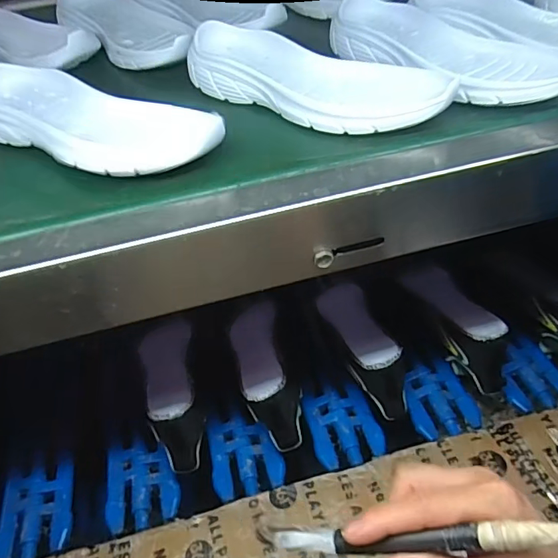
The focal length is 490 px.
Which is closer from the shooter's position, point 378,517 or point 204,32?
point 378,517

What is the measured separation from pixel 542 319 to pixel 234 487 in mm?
505

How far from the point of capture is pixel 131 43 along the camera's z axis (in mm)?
597

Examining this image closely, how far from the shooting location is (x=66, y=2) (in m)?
0.66

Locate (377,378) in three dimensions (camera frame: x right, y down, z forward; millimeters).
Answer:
(132, 133, 650)

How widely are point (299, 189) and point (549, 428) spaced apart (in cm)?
49.5

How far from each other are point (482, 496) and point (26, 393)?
0.76m

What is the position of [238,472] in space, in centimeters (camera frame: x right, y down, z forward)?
(-5.4, 25.7, 64.4)

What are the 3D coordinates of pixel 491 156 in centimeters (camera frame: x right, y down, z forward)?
(16.9, -9.7, 38.6)

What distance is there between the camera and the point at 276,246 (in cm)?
60.9

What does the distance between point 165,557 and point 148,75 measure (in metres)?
0.55

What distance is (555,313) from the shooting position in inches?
27.55

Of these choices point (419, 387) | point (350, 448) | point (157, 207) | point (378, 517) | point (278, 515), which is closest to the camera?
point (378, 517)

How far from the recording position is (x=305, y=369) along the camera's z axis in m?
0.73

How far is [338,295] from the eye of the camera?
0.78m

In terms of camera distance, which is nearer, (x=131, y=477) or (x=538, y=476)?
(x=538, y=476)

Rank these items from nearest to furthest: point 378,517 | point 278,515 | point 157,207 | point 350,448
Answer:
point 378,517 → point 157,207 → point 278,515 → point 350,448

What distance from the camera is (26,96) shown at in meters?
0.48

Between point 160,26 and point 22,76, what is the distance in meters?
0.21

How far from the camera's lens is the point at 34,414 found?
813 mm

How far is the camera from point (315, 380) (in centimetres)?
72.7

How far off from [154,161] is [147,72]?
0.23 m
